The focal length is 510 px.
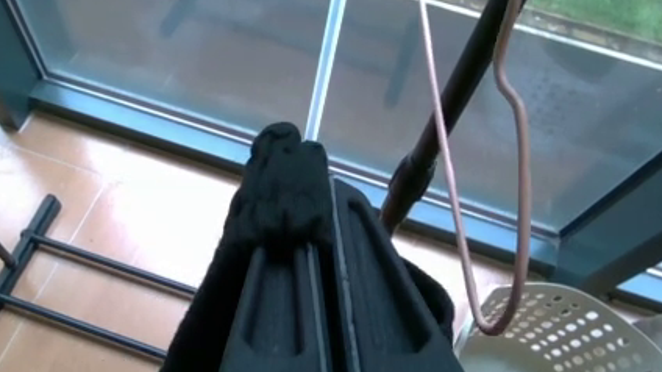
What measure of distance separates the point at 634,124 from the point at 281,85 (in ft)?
2.39

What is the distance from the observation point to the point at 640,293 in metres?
1.36

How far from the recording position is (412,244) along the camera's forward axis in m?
1.38

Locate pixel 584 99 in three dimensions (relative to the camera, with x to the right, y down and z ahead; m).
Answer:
(0.472, -0.161, 1.014)

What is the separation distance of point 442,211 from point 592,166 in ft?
1.22

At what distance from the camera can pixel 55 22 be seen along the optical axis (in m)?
1.24

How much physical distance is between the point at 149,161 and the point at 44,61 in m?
0.41

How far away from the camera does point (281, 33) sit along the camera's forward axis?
3.561 ft

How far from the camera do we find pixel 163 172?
1.36 metres

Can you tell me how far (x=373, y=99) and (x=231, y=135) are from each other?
43.7cm

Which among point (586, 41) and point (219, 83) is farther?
point (219, 83)

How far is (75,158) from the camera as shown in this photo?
4.375 ft

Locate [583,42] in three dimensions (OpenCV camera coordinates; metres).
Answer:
(0.423, -0.241, 0.920)

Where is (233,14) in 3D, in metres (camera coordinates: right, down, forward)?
(-0.211, -0.363, 1.078)

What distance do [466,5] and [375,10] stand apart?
0.530 feet

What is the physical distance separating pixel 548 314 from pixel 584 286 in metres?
0.17

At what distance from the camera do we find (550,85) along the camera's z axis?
1011mm

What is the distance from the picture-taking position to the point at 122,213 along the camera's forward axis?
126.8 cm

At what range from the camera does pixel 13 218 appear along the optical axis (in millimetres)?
1210
